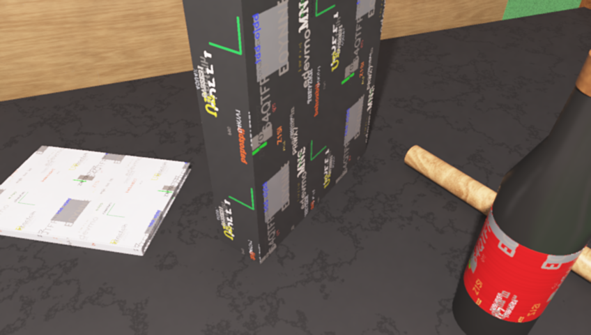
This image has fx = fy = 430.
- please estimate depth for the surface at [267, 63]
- 29.4 centimeters
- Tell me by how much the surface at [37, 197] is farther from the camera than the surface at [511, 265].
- 17.1 centimeters
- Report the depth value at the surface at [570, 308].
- 36.9 centimeters
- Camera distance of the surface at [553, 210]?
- 25.2 centimeters
